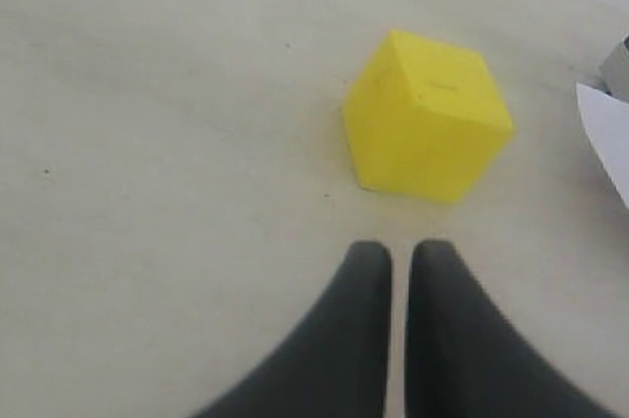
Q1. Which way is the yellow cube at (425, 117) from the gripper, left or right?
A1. To line up with the yellow cube at (425, 117), the gripper must shift right.

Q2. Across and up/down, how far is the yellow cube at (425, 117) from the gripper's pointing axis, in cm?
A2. The in-plane displacement from the gripper axis to the yellow cube at (425, 117) amounts to 1.4 centimeters right and 5.8 centimeters down.

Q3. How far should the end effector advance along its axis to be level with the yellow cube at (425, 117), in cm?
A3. To be level with the yellow cube at (425, 117), the gripper must still advance 23.9 centimeters.

